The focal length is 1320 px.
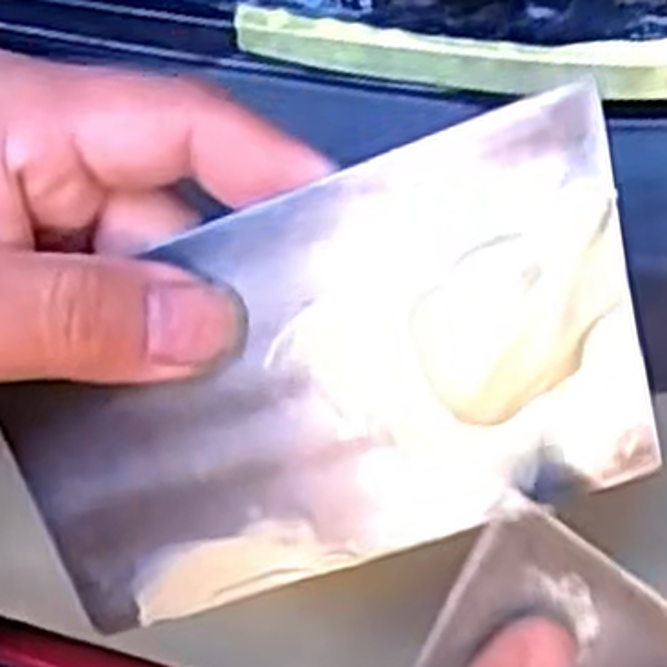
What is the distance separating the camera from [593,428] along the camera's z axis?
0.820ft

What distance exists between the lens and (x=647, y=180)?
1.032ft

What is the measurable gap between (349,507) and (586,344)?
0.058m

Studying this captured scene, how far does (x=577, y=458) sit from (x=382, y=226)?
58 millimetres

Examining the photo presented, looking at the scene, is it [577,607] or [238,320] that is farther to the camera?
[238,320]

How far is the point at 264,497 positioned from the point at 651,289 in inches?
4.14

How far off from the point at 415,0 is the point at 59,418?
5.93 inches

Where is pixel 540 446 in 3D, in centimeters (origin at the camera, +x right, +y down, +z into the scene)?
(4.0, 2.2, 25.2)

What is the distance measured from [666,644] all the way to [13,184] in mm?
146

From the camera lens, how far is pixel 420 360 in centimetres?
25.2

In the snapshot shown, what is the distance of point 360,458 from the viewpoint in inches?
10.27

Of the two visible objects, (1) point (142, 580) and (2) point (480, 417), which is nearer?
(2) point (480, 417)

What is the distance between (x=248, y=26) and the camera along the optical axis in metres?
0.349

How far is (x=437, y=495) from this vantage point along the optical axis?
0.848 feet

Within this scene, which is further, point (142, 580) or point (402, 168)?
point (142, 580)

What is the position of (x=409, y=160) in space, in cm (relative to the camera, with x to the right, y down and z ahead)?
(1.4, -3.2, 24.7)

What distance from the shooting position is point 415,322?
251 mm

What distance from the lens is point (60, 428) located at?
27.6 centimetres

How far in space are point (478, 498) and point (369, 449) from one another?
0.024m

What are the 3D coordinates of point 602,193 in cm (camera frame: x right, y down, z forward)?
(4.9, -2.5, 23.8)

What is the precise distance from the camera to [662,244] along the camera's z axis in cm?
30.5
